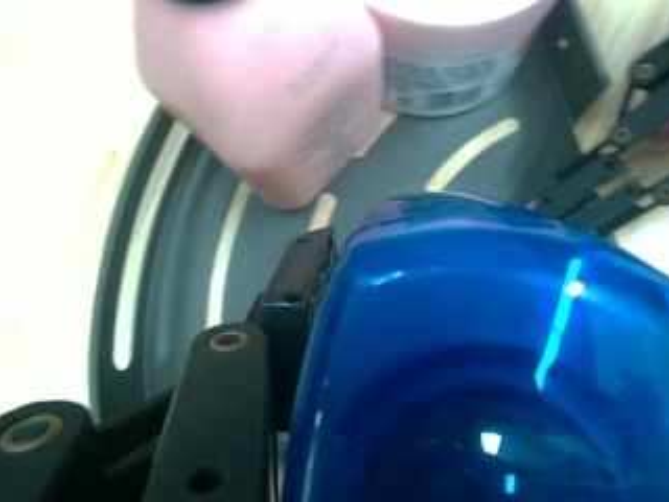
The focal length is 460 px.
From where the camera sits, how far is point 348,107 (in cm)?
15.7

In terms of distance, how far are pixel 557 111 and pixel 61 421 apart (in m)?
0.22

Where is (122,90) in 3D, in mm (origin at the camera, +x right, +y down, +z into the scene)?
(-105, -80, 235)

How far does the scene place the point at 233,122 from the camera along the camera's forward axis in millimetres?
134

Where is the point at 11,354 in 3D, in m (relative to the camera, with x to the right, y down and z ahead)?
(-0.147, 0.047, 0.219)

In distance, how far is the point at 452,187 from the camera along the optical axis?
208 millimetres

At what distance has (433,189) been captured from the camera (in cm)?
20.9

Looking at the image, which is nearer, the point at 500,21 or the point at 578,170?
the point at 500,21

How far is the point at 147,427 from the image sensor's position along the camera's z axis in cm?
7.4

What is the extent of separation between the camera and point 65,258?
22.4 centimetres

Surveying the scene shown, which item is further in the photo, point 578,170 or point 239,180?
point 239,180

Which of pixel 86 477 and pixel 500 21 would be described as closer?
pixel 86 477

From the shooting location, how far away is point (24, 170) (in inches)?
9.21

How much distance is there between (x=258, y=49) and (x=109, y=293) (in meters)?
0.11

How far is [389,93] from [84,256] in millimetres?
161

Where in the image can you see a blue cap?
(515, 354)

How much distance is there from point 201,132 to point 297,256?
68 millimetres

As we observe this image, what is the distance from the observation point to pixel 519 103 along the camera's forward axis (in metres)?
0.21
